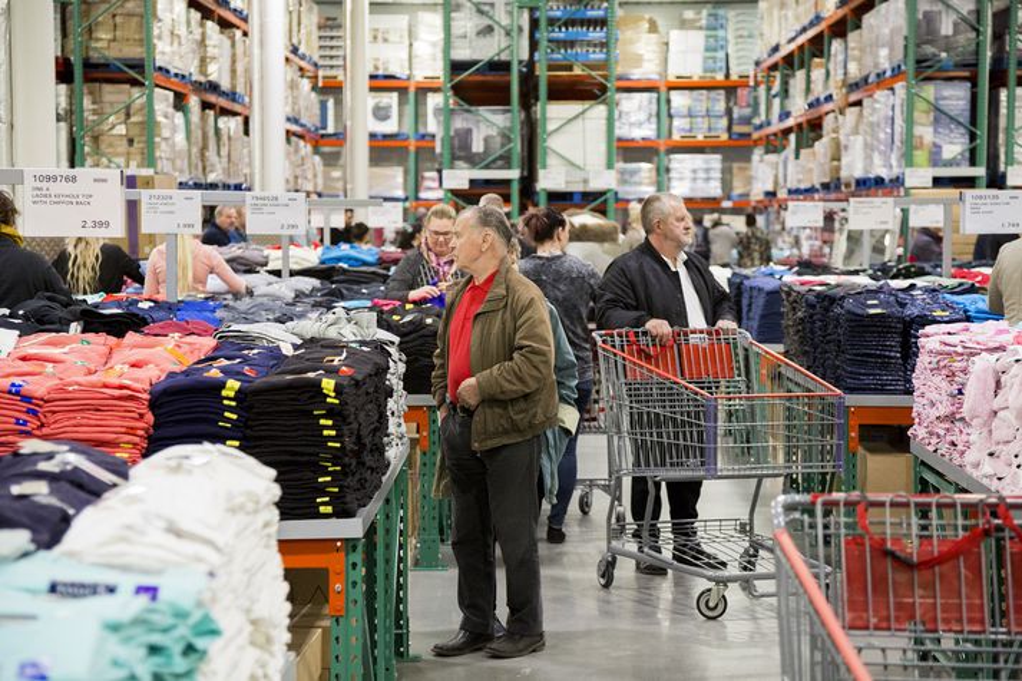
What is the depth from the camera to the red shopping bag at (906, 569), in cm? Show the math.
Edges: (844, 567), (983, 567)
True size across the line of sight: about 29.3 cm
Size in pixels = 983 - 844 = 139 px
Focal length: about 1380 px
Distance from the camera = focal length * true size / size in pixels = 1380 * 29.3 / 139 = 290.9 cm
